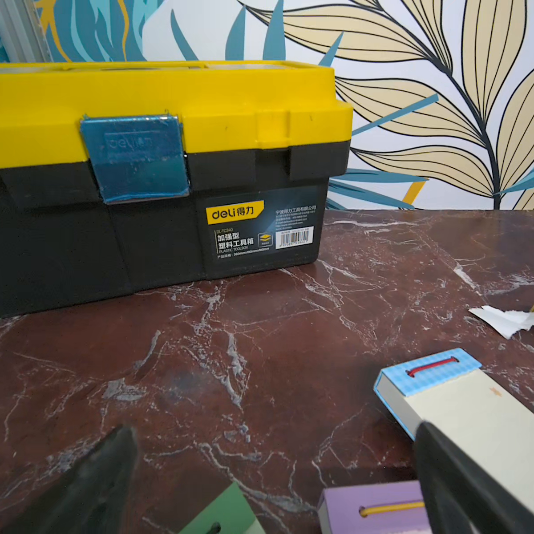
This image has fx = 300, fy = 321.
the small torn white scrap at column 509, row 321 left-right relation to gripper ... right
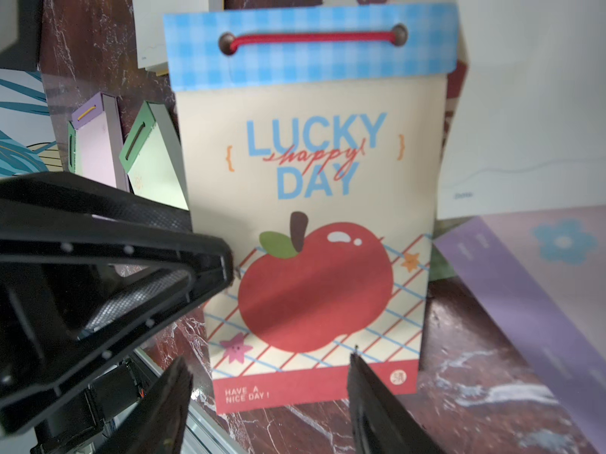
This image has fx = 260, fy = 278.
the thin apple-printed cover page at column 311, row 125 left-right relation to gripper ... right
